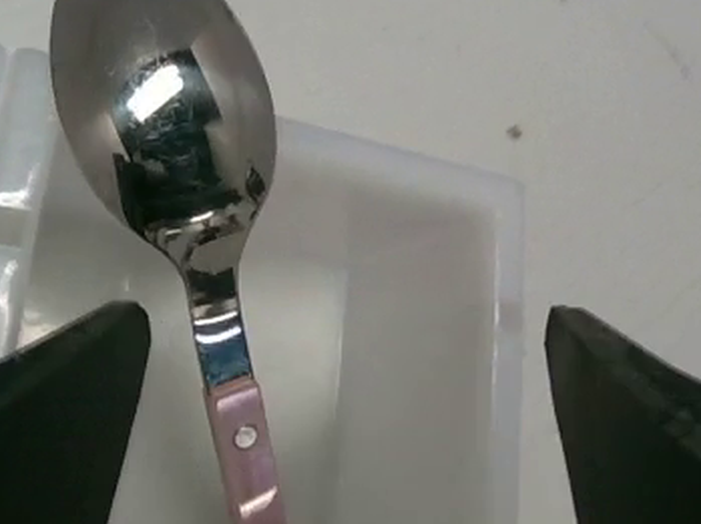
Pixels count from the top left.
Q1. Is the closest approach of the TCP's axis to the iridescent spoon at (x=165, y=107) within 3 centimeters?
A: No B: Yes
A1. A

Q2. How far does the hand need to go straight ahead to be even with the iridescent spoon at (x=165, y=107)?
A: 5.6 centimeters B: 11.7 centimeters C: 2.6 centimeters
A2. C

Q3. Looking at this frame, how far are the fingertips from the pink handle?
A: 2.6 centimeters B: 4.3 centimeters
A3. A

